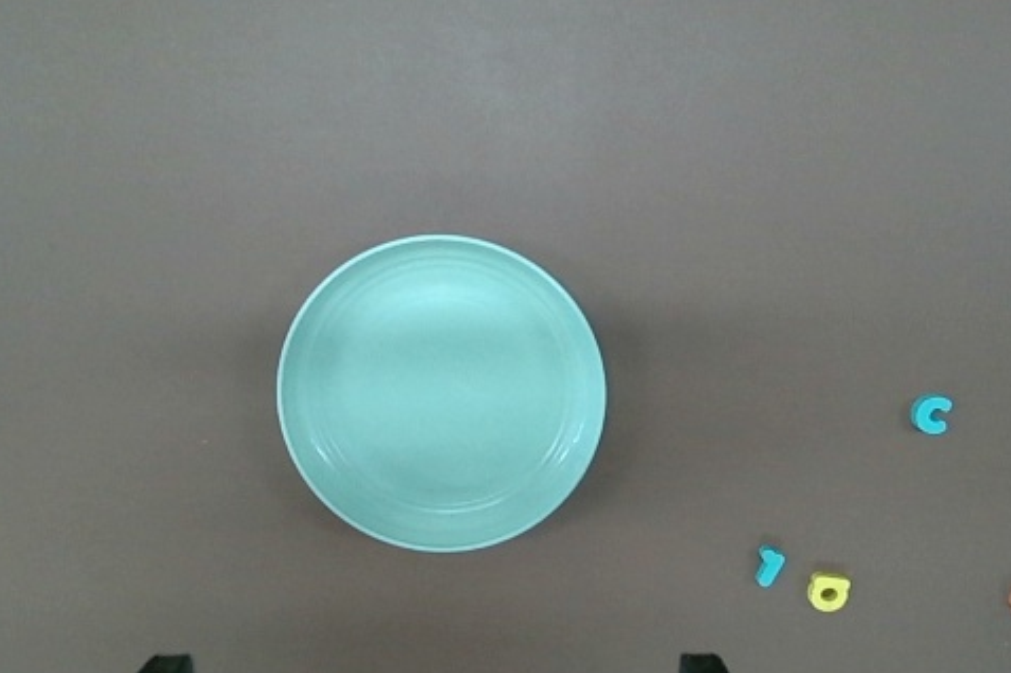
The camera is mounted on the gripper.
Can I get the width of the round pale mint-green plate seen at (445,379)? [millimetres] about 196 mm
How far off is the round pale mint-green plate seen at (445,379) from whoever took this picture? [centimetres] about 51.3 cm
